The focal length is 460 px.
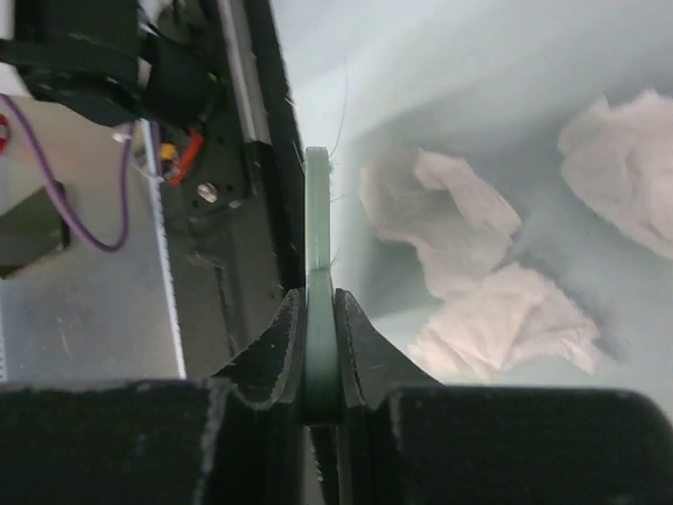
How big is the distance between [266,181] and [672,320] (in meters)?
0.27

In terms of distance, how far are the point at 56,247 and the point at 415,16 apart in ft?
1.45

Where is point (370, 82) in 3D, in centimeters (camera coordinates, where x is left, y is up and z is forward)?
(-2.2, 11.4, 29.9)

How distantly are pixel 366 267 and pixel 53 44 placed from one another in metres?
0.22

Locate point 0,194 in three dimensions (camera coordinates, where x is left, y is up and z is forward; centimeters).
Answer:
(44.3, 7.7, 57.7)

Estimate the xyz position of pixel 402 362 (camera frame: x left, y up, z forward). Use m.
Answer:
(-0.012, -0.020, 0.086)

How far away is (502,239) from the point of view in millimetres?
255

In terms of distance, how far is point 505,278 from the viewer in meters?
0.25

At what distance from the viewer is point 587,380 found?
23.3 centimetres

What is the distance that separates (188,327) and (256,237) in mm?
104

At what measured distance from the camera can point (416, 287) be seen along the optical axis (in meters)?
0.28

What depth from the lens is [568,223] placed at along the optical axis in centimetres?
23.8

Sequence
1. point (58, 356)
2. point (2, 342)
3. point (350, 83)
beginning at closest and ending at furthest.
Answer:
point (350, 83), point (58, 356), point (2, 342)

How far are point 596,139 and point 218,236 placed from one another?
0.881ft

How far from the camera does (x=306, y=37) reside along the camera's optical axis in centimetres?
32.8

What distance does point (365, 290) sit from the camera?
0.989ft

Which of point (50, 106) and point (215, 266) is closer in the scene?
point (215, 266)

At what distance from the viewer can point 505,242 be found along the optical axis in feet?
0.83

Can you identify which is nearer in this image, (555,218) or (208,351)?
(555,218)

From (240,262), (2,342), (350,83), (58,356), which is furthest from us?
(2,342)

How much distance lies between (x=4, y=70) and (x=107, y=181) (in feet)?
0.71

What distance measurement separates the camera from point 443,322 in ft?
0.89
